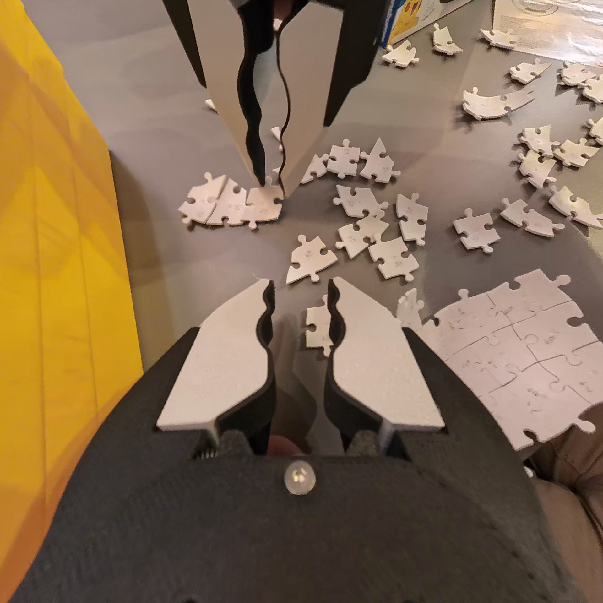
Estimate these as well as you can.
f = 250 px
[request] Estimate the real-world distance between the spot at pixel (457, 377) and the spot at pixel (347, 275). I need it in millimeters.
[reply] 112
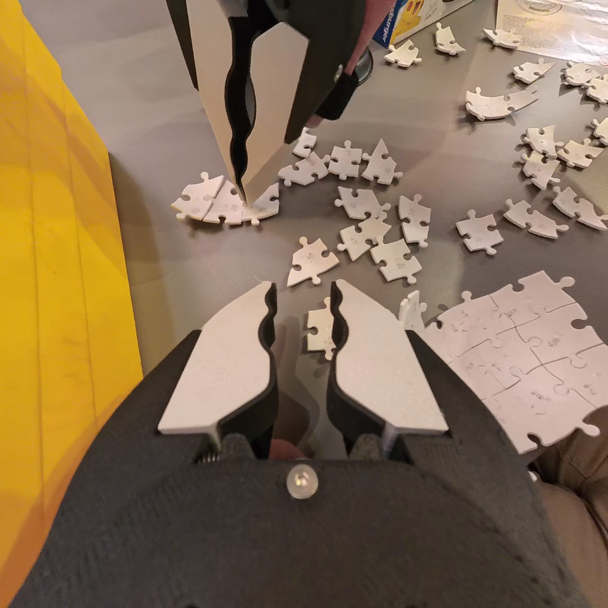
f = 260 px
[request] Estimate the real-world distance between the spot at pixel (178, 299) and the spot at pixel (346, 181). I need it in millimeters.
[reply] 155
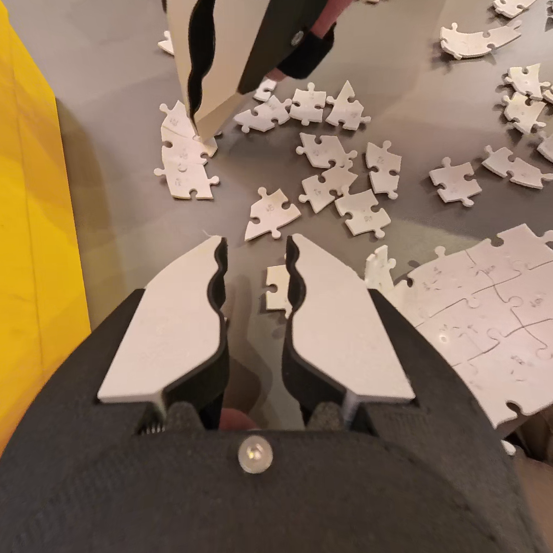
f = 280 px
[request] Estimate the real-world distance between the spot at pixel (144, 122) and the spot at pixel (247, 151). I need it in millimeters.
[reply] 79
